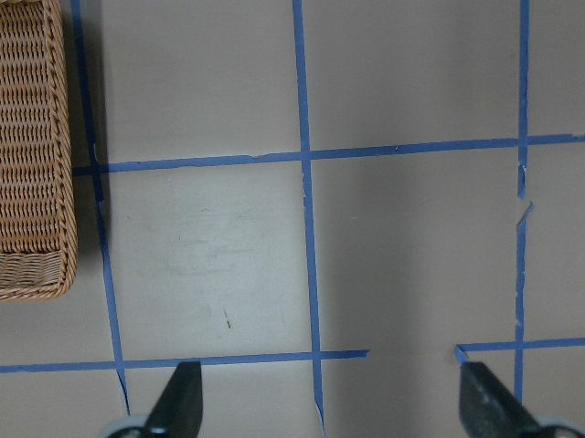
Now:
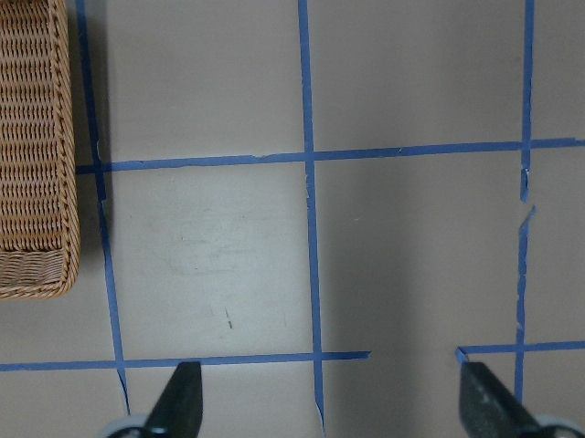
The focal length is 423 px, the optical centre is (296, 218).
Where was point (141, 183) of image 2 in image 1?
[138, 184]
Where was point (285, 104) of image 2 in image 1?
[281, 103]
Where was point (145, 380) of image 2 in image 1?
[145, 381]
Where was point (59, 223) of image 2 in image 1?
[57, 224]
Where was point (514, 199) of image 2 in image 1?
[511, 196]
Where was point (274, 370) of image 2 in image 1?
[273, 369]
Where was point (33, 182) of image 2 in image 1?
[30, 185]
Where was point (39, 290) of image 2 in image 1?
[38, 292]
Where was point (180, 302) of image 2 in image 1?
[178, 302]
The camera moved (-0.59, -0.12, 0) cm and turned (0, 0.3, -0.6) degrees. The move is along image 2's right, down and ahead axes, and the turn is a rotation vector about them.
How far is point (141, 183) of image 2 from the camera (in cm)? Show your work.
Same point in image 1: (138, 184)
Lens distortion: small
Without the rotation = (138, 184) rotated by (0, -0.3, 0.6) degrees = (136, 182)
Parallax in x = 136 − 141 = -5 px, too small to triangulate
Estimated depth ≈ 48.3 cm
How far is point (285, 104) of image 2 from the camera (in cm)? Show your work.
Same point in image 1: (281, 103)
Lens distortion: small
Without the rotation = (281, 103) rotated by (0, -0.3, 0.6) degrees = (280, 103)
Parallax in x = 280 − 285 = -5 px, too small to triangulate
Estimated depth ≈ 46.7 cm
